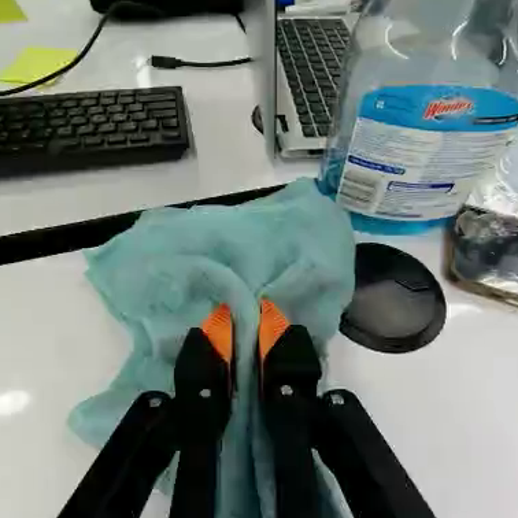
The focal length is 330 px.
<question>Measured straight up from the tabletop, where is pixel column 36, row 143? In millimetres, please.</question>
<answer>29</answer>
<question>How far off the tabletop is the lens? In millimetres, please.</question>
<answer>213</answer>
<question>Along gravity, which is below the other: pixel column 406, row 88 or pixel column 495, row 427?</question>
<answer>pixel column 495, row 427</answer>
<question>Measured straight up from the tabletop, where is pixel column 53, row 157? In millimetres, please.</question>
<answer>23</answer>
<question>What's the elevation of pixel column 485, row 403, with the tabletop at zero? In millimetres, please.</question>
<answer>0</answer>
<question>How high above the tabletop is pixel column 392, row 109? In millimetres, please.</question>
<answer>105</answer>
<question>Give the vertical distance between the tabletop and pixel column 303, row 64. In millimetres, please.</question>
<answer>18</answer>
